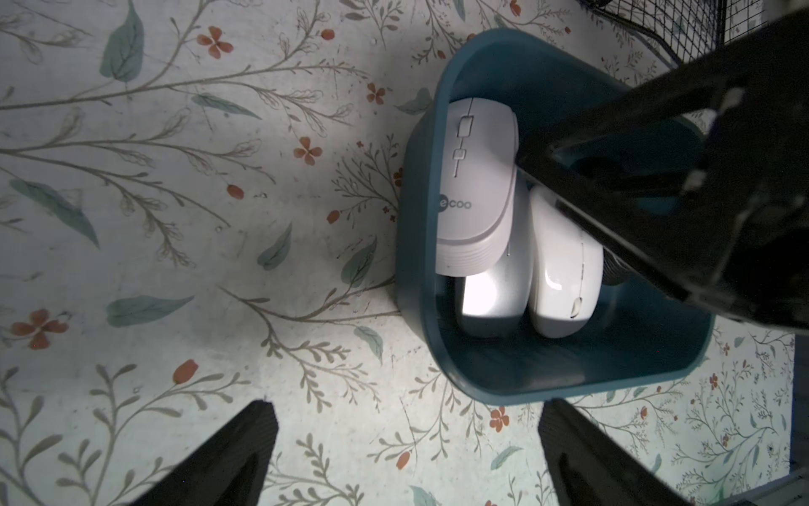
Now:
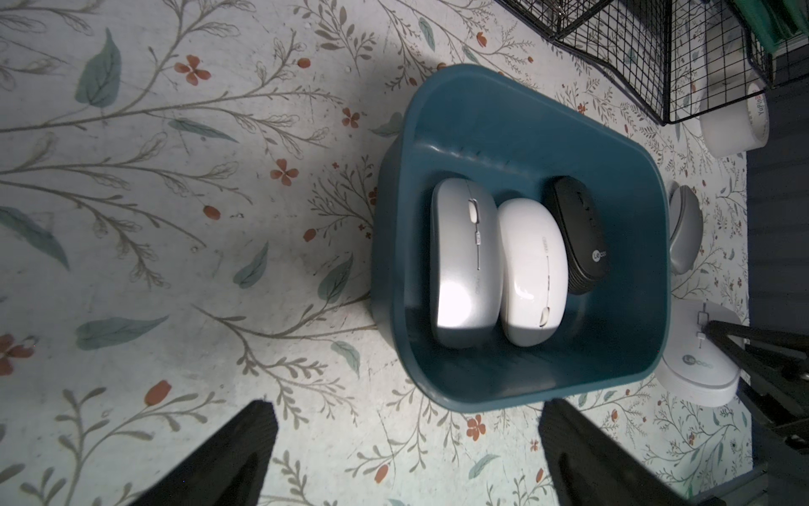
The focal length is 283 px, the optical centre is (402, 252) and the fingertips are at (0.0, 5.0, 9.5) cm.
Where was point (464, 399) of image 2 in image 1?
[489, 390]
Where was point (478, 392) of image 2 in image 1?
[504, 383]
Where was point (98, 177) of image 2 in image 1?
[124, 154]
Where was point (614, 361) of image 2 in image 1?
[647, 357]
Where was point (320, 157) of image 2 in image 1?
[344, 136]
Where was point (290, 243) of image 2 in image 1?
[314, 225]
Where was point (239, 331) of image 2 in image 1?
[263, 313]
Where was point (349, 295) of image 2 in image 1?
[373, 280]
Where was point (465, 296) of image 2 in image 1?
[492, 284]
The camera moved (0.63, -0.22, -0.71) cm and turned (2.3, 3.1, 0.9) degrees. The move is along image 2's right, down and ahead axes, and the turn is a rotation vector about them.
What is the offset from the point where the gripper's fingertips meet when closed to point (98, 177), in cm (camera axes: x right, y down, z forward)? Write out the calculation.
In image 1: (124, 154)
Lens distortion: small, but non-square pixels can throw off triangulation
Estimated depth ≈ 12.8 cm
Right of the camera ≈ -13.8 cm
Down from the camera ≈ -3.2 cm
From the fingertips = (right, down, depth) − fingertips = (-13.8, -3.2, 12.8) − (0.0, 5.0, 9.5) = (-13.8, -8.2, 3.3) cm
Would closing now pinch that exact spot? no
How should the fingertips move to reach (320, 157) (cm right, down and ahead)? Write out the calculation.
In image 1: (344, 136)
Lens distortion: small
Corrected for the turn = (344, 136) rotated by (-2.3, -3.1, -0.9) degrees = (327, 149)
Parallax in y = 149 − 157 = -8 px, too small to triangulate
Estimated depth ≈ 17.3 cm
Right of the camera ≈ -5.0 cm
Down from the camera ≈ -5.4 cm
From the fingertips = (right, down, depth) − fingertips = (-5.0, -5.4, 17.3) − (0.0, 5.0, 9.5) = (-5.0, -10.4, 7.8) cm
Would closing now pinch that exact spot? no
